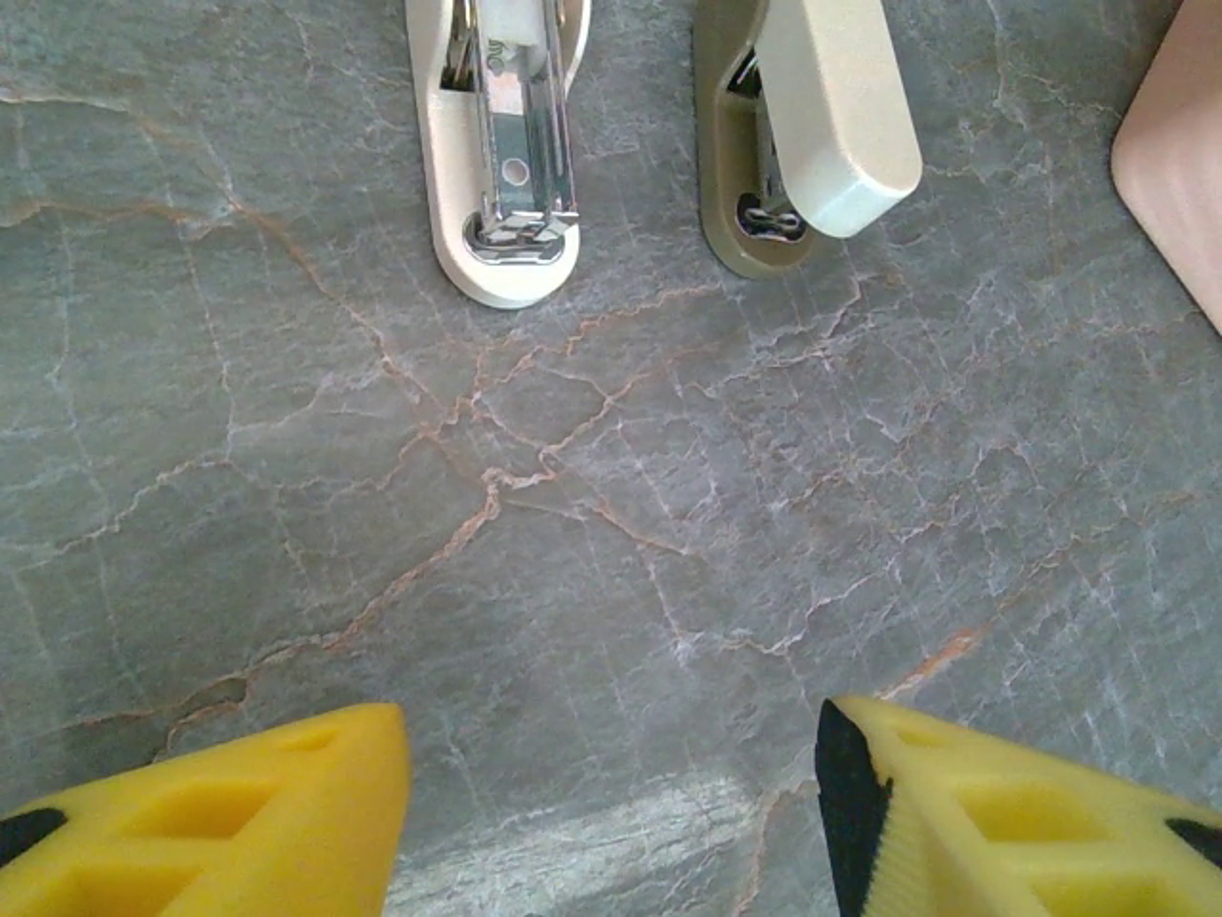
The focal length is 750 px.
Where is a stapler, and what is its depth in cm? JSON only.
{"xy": [808, 151], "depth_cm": 13.9}
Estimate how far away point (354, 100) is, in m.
0.14
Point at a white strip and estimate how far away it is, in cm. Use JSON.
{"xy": [554, 860], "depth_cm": 14.4}
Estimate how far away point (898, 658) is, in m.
0.18
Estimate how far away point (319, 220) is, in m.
0.13
